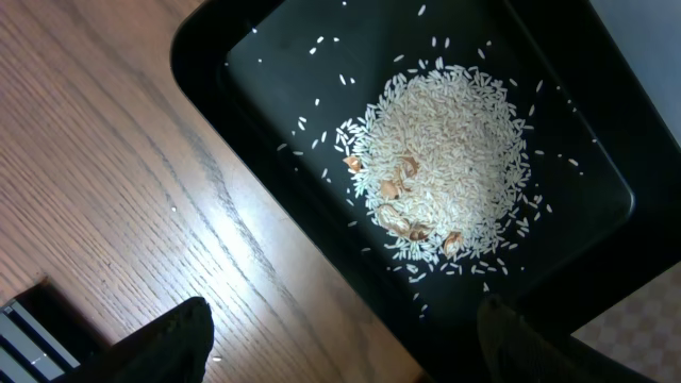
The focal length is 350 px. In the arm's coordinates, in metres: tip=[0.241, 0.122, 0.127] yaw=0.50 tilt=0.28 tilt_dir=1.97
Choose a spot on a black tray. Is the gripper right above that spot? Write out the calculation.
Black tray: pixel (597, 249)
Spot straight below the gripper: (336, 207)
Error right in the image ~ 0.178 m
Error up in the image ~ -0.027 m
Image right, in the arm's axes = (cos(yaw), sin(yaw)) = (cos(0.50), sin(0.50)) = (0.878, 0.479)
Image up, in the arm's axes = (-sin(yaw), cos(yaw)) = (-0.479, 0.878)
Move = error right * image right + error up * image up = 0.178 * (0.878, 0.479) + (-0.027) * (-0.479, 0.878) = (0.169, 0.062) m
Goal = tip + move = (0.241, 0.122) + (0.169, 0.062) = (0.410, 0.184) m
Distance to move = sqrt(0.169**2 + 0.062**2) = 0.180 m
Lined up (within 0.02 m)? 0.180 >= 0.02, so no
